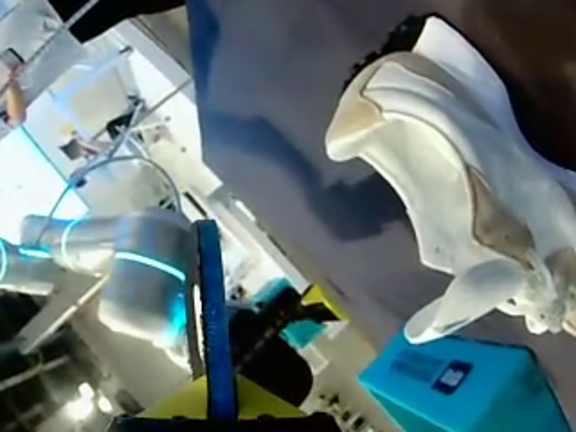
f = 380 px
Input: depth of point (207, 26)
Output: approx. 474 mm
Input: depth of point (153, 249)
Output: approx. 458 mm
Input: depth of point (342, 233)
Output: approx. 650 mm
